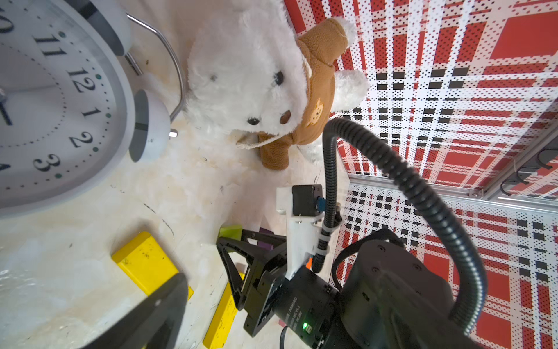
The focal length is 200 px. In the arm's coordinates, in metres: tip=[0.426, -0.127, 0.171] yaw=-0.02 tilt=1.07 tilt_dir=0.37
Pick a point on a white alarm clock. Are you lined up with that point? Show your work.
White alarm clock: at (60, 106)
Where the gripper would land if it went straight down: (132, 222)
Gap right in the picture ≈ -0.044 m
Gap up in the picture ≈ 0.082 m
Picture right, in the arm's axes = (cos(yaw), sin(yaw)) = (cos(-0.02), sin(-0.02)) = (1.000, -0.020)
Picture up, in the arm's axes = (-sin(yaw), cos(yaw)) = (0.020, 1.000)
Move = gap right × picture right + gap up × picture up = -0.044 × (1.000, -0.020) + 0.082 × (0.020, 1.000) = (-0.042, 0.083) m
New position = tip + move = (0.426, -0.127) + (-0.042, 0.083) = (0.384, -0.044) m
Length of the move = √((-0.042)² + 0.083²) = 0.093 m
Lined up (within 0.02 m)? 0.093 ≥ 0.02, so no
